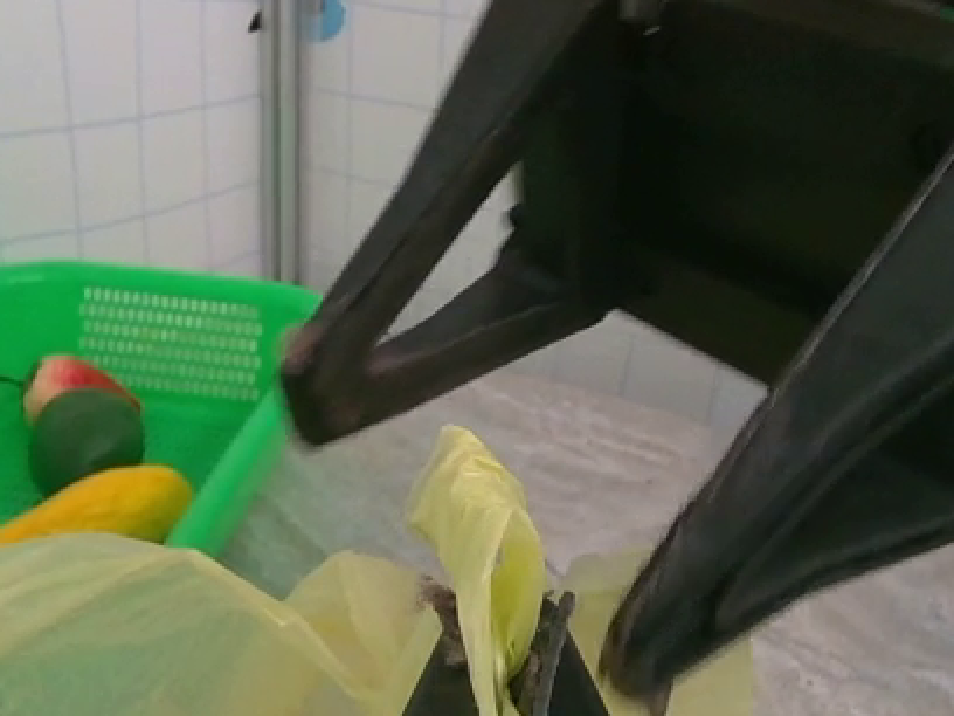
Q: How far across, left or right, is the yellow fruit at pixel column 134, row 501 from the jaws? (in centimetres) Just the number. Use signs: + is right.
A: -19.1
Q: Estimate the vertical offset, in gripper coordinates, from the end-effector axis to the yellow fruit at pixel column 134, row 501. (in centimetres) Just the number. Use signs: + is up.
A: -22.8
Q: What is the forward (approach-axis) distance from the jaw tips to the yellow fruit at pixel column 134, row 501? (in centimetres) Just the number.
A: 32.0
